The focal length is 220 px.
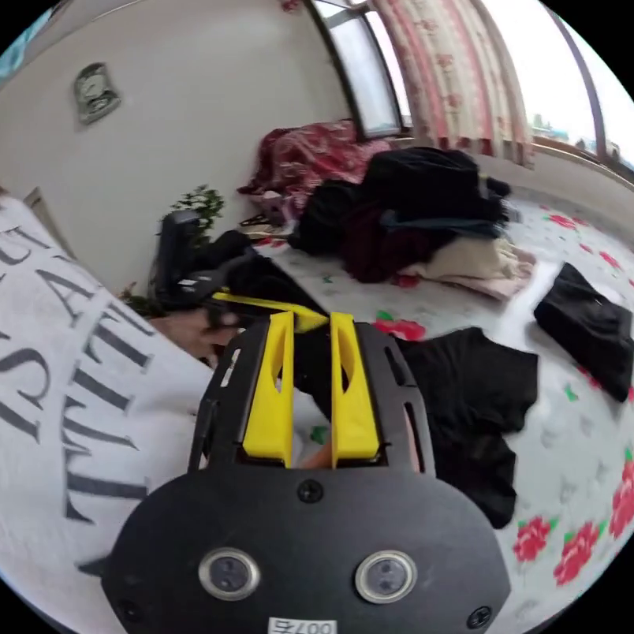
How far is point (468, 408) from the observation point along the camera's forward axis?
0.354m

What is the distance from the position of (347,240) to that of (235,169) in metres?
1.491

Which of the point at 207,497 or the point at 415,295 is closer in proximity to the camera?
the point at 207,497

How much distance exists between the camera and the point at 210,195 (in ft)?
3.670

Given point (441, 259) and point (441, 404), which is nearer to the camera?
point (441, 404)

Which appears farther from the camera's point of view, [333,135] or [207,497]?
[333,135]

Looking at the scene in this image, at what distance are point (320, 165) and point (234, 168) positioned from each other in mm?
761

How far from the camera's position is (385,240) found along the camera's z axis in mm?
717

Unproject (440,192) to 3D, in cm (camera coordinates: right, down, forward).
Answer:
(35.2, -34.9, 51.1)

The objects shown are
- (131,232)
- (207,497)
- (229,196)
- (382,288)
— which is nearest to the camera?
(207,497)

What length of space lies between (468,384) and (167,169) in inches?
84.64

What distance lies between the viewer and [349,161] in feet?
5.234

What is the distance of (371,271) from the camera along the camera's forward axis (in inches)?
29.91

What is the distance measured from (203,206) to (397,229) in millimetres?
1136

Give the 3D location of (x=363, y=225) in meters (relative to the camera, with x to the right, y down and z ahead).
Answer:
(0.180, -0.342, 0.785)

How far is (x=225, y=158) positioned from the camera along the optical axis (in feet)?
4.907

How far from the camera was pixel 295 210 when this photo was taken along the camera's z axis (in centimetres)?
147.6

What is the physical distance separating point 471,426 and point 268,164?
2082mm

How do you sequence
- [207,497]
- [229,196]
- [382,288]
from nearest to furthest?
[207,497] < [382,288] < [229,196]

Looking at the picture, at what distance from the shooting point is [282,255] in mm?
1132

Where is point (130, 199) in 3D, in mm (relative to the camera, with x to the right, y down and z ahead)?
(-1400, -913, 1157)

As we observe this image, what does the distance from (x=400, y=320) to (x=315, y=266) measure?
1.620ft

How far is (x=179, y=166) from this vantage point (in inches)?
51.31
